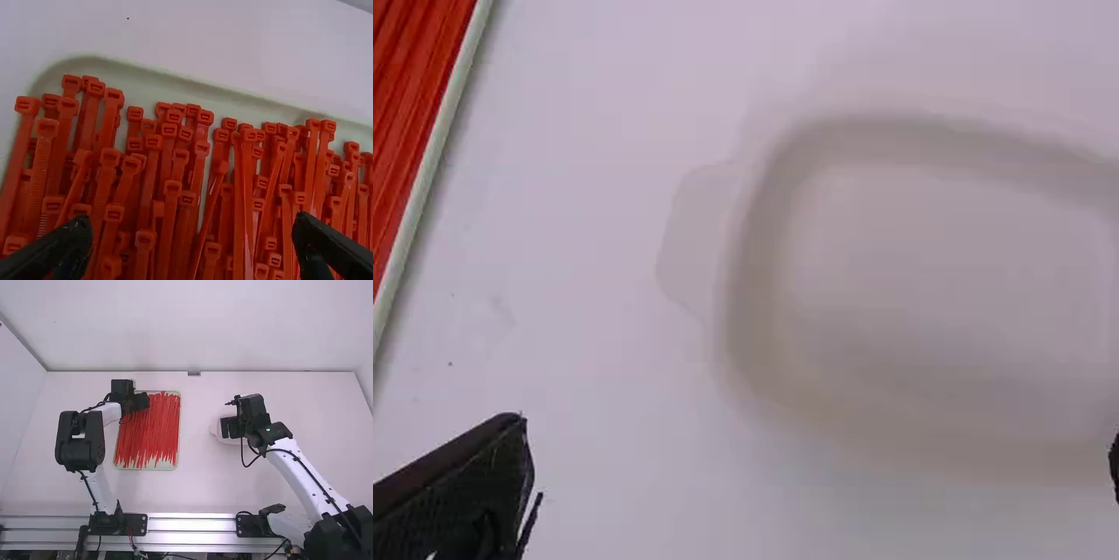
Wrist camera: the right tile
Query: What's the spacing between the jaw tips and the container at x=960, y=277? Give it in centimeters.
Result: 18.9 centimeters
